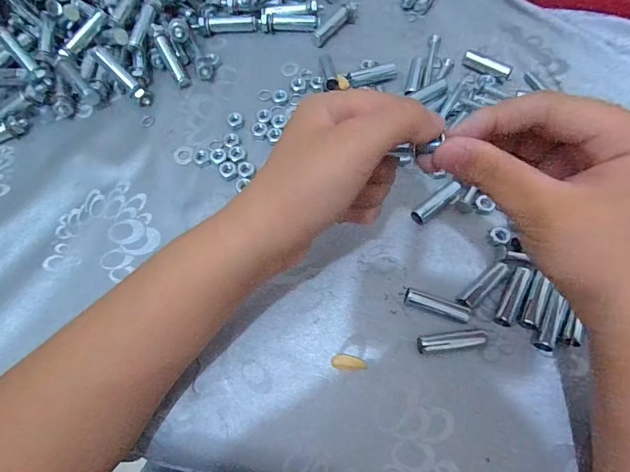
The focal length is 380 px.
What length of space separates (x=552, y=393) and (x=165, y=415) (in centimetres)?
23.0

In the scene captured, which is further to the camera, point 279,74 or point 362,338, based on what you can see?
point 279,74

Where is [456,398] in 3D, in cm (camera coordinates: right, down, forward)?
(8.4, 9.7, 22.8)

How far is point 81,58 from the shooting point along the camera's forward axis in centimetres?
31.0

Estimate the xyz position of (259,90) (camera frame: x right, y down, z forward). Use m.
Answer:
(-0.047, -0.122, 0.318)

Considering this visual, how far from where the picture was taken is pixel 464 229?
27.2 centimetres

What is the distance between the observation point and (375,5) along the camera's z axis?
36.0 cm

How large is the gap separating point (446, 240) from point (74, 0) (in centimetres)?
35.6

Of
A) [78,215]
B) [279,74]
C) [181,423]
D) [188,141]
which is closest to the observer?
[181,423]

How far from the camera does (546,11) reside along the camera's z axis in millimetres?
352

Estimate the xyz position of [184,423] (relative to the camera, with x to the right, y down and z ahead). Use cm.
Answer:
(-7.7, 11.1, 21.6)

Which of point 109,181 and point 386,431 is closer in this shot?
point 386,431

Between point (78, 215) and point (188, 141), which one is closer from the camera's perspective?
point (78, 215)

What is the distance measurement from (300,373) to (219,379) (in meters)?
0.050

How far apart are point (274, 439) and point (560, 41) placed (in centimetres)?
38.9

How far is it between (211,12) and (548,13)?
0.985ft

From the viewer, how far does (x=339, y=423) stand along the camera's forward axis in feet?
0.719

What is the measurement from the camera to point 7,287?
245mm

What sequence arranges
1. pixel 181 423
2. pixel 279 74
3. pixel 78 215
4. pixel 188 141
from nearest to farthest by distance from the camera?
pixel 181 423
pixel 78 215
pixel 188 141
pixel 279 74

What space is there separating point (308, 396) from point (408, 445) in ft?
0.206

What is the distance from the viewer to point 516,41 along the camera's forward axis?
1.140 feet

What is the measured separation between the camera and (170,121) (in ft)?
0.988

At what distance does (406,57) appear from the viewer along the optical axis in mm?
330
